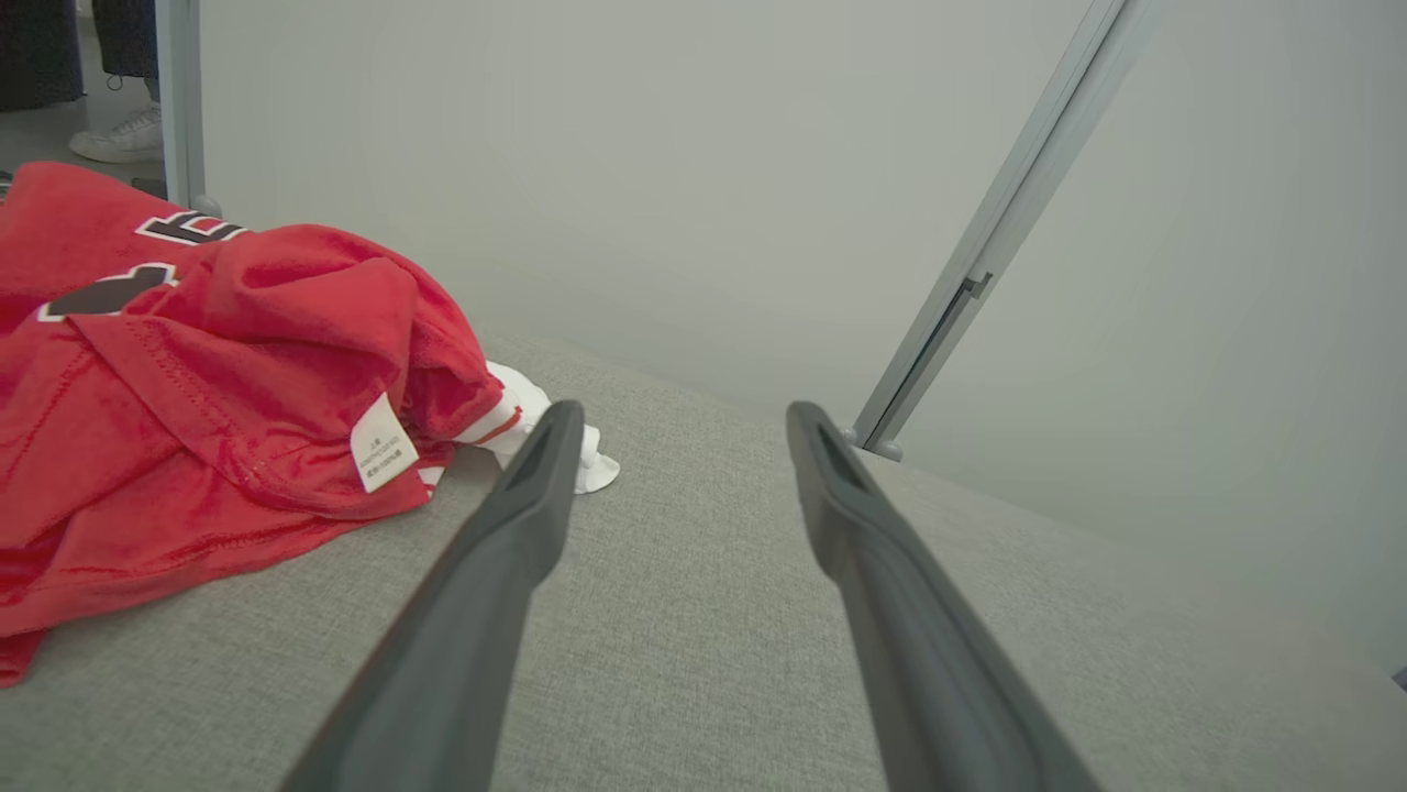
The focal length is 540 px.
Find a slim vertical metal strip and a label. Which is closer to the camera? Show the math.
Slim vertical metal strip: at (1116, 29), depth ≈ 52.6 cm
Label: at (383, 449), depth ≈ 21.0 cm
Comparison: 21.0 < 52.6
Closer to the camera: label
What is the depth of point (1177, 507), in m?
0.751
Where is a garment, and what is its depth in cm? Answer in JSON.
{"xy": [188, 399], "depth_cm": 20.3}
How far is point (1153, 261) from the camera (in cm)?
61.4
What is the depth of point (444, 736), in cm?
5.3
